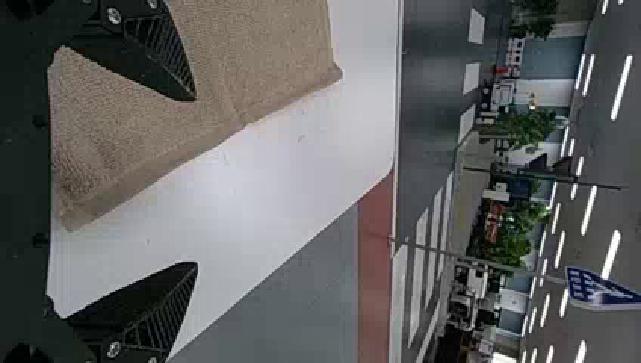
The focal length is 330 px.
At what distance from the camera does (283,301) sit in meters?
1.966

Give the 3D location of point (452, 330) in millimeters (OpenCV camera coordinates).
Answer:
(3251, 3841, 8328)

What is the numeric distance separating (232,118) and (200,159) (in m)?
0.046

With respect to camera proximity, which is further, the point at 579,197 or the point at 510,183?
the point at 510,183

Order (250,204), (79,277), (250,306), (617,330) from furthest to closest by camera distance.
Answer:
(617,330) > (250,306) > (250,204) > (79,277)

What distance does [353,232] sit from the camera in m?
2.732

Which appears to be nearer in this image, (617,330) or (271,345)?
(271,345)

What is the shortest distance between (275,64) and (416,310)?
18.125 ft

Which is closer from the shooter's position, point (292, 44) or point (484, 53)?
point (292, 44)

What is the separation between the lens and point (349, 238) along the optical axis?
268.2cm

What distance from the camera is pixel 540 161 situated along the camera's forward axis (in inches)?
228.71

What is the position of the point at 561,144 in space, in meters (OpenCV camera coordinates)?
(9.037, -1.366, 12.449)

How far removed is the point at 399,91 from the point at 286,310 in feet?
7.272

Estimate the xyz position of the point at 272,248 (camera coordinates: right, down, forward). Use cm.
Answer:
(-6.2, 8.1, 38.5)

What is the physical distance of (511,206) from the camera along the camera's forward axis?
12358 mm

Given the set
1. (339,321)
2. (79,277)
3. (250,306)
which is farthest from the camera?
(339,321)

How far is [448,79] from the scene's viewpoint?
191.70 inches

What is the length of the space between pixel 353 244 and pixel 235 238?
2.488m

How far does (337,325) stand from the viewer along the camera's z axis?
270.8cm

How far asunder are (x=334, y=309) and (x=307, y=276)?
0.647m

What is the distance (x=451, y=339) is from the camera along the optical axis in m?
8.263

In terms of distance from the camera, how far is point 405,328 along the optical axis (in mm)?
4747

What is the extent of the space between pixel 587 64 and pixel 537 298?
339.53 inches
